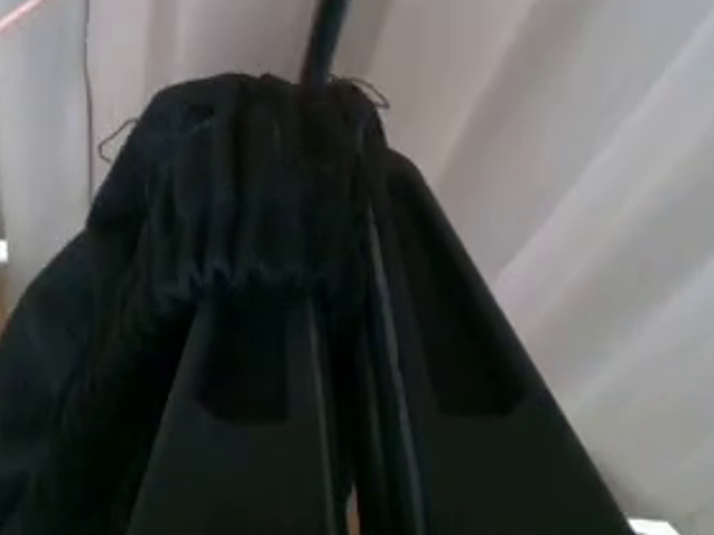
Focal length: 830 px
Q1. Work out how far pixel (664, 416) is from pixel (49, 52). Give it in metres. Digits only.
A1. 0.889

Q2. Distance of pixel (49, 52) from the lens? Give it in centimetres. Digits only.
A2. 90.9

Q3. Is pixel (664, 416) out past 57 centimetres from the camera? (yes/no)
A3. yes

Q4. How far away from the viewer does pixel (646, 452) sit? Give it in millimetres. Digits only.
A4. 1204

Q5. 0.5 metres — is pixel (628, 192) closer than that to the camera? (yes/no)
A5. no

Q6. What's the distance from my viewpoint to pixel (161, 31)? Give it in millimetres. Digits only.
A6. 867

